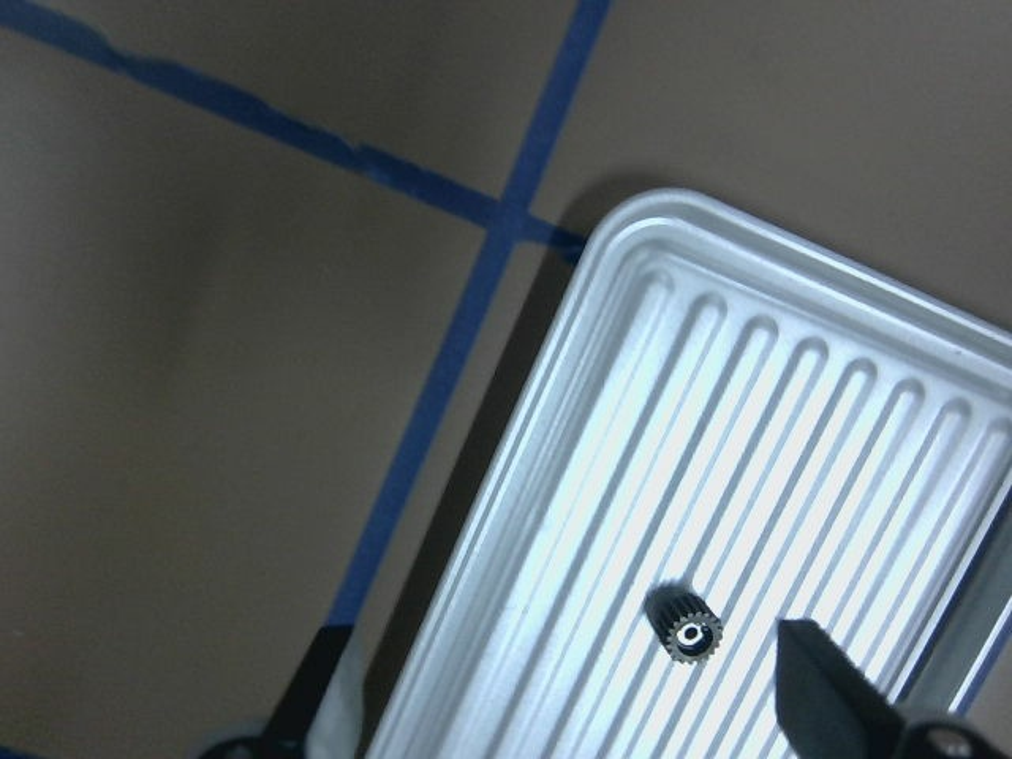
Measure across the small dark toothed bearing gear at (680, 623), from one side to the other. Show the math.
True span ≈ 2.0 cm
Edge pixels: (662, 642), (703, 602)
Apparent span = √((703 − 662)² + (642 − 602)²) = 57 px
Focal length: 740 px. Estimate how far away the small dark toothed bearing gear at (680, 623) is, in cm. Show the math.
Depth = focal length × true span / apparent span = 740 × 2.0 / 57 = 26.0 cm
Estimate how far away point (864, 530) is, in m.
0.270
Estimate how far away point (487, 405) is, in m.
0.249
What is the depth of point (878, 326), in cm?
25.6
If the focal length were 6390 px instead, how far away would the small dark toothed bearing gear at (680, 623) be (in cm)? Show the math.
Depth = focal length × true span / apparent span = 6390 × 2.0 / 57 = 224.2 cm
